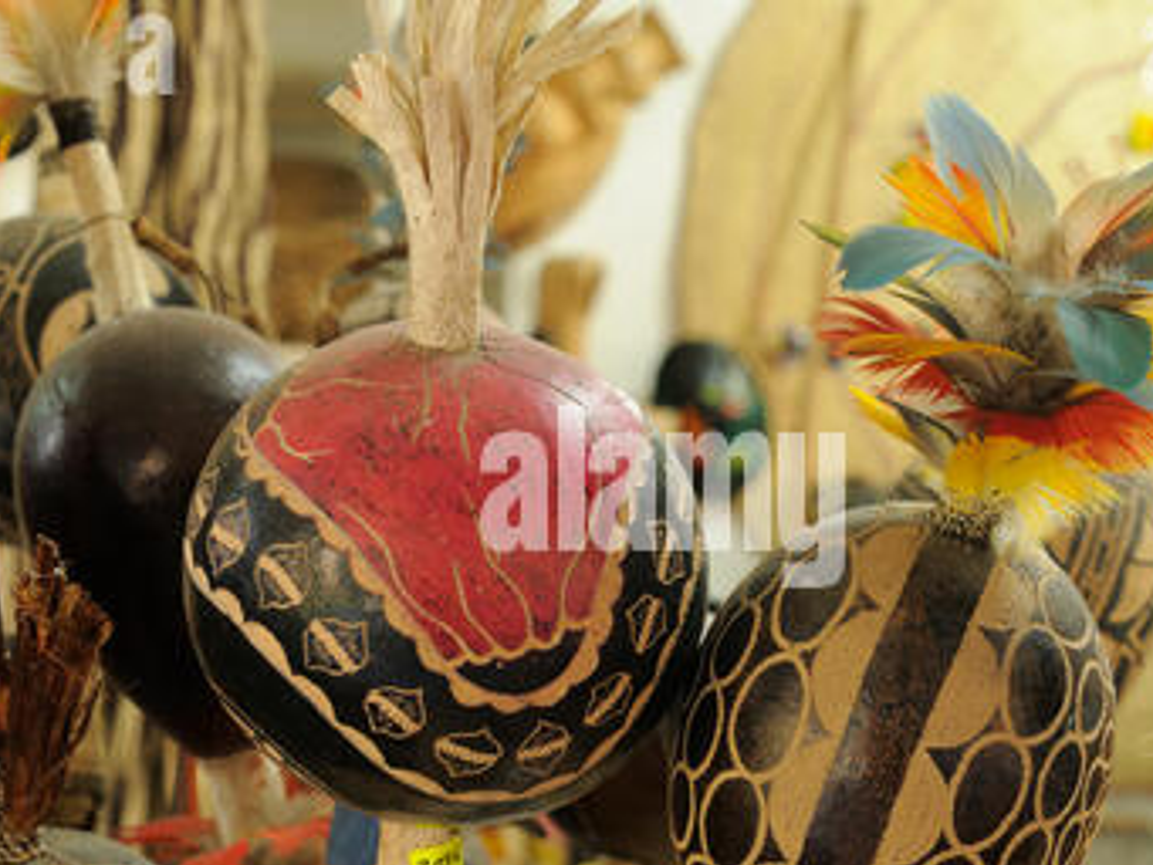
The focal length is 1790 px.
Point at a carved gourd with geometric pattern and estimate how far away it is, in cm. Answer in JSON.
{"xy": [427, 579], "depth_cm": 40.3}
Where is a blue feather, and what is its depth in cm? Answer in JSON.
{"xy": [901, 255], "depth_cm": 38.8}
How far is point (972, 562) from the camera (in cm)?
43.3
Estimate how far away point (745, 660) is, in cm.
43.7
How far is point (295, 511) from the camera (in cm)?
40.7
